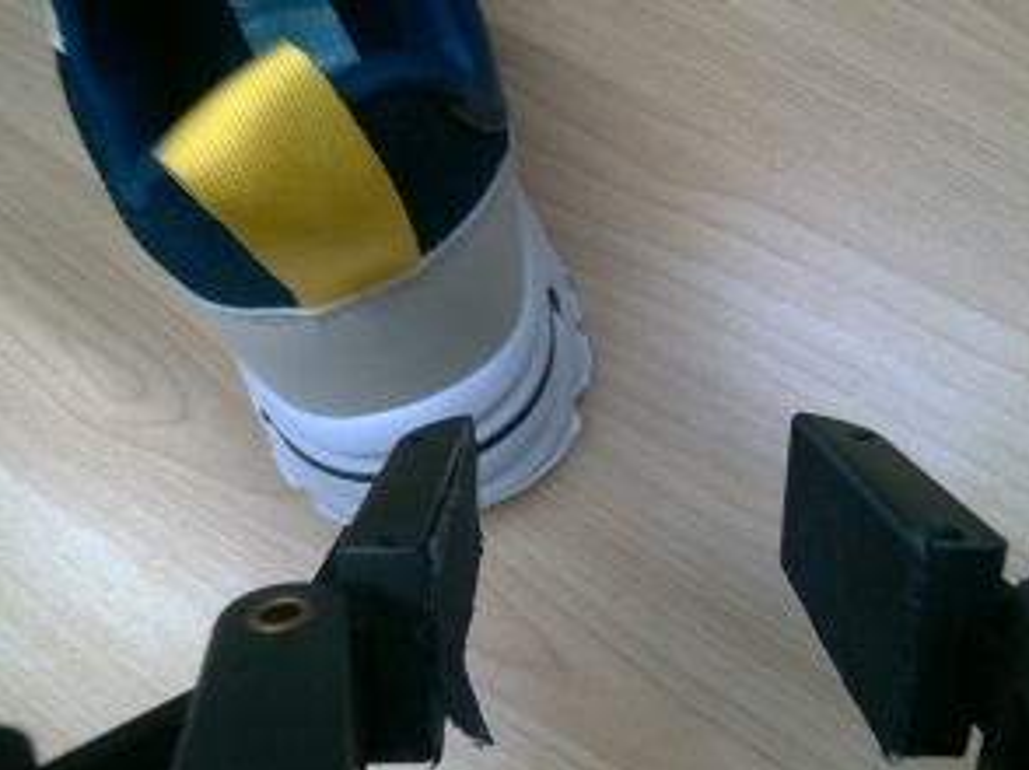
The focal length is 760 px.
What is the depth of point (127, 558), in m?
0.190
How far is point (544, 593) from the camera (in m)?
0.184
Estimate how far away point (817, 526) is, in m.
0.094
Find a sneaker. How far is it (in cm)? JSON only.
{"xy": [295, 120], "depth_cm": 8.6}
